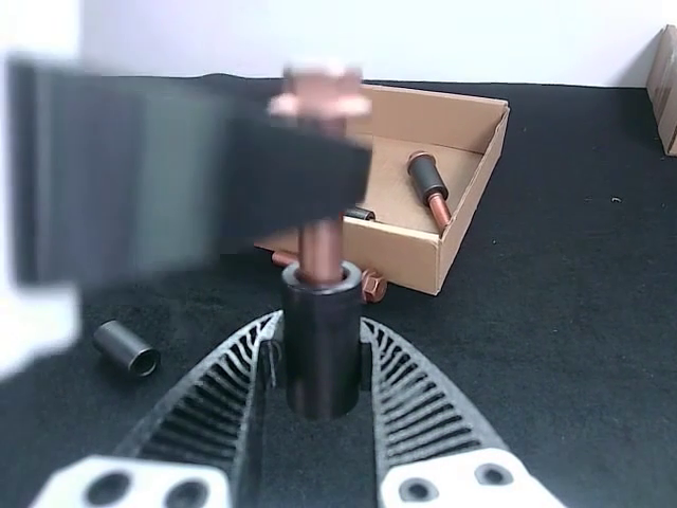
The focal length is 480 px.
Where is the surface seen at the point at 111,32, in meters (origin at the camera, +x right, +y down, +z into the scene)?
(-0.249, -0.241, 0.541)

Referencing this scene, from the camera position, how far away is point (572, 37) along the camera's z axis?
1.343ft

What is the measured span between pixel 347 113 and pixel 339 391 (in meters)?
0.066

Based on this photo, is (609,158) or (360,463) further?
(609,158)

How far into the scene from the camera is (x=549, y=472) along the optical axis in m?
0.199

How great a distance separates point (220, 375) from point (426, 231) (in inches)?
9.01

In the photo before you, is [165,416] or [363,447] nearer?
[165,416]

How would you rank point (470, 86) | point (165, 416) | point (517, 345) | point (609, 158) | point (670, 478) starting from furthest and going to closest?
point (470, 86) → point (609, 158) → point (517, 345) → point (670, 478) → point (165, 416)

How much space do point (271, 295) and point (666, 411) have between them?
0.682 ft

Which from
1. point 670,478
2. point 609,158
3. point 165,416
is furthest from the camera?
point 609,158

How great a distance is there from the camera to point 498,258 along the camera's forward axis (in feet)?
0.958

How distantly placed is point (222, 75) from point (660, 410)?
19.49 inches

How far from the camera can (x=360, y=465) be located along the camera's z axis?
0.213 meters

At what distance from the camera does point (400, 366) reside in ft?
0.360

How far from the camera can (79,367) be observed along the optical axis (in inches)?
10.82

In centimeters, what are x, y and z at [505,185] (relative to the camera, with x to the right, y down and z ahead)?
(12.2, -4.4, 34.4)

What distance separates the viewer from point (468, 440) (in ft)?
0.288

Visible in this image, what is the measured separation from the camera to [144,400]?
9.96 inches

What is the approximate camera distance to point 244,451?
0.285 feet

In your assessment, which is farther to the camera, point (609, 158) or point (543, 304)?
point (609, 158)

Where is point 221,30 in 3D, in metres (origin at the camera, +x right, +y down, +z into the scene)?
(-0.116, -0.225, 0.499)

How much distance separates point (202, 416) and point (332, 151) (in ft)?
0.185

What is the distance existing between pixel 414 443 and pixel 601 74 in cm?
43.9
